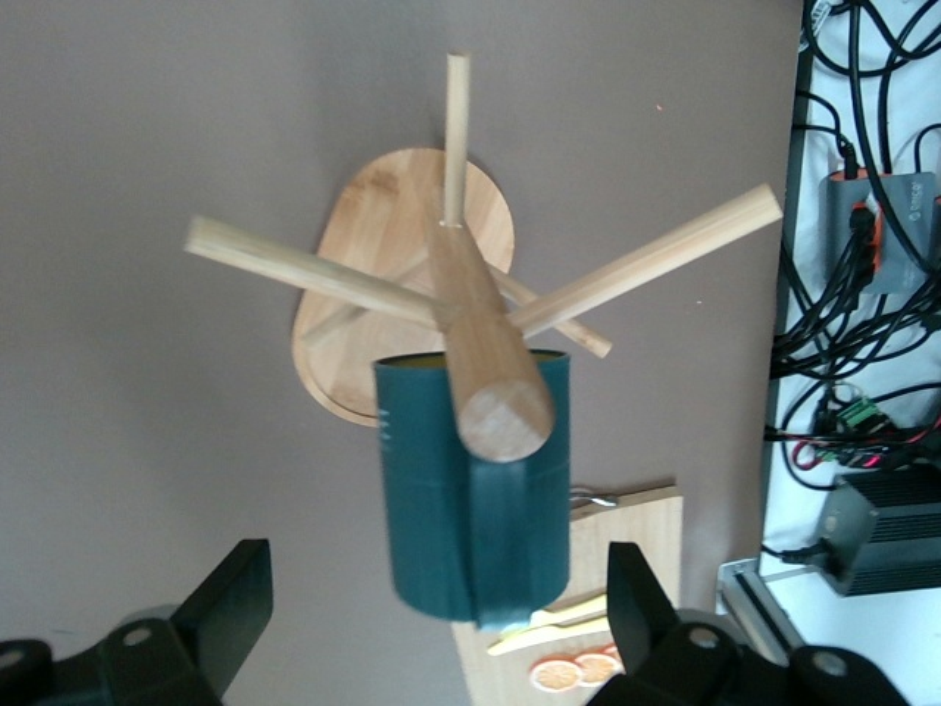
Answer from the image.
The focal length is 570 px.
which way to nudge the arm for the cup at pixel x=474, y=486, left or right Going by the photo, right.
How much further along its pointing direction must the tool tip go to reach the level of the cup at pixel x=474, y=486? 0.9 cm more.
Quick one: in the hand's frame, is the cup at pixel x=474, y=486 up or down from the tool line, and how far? Just 2.3 cm up.
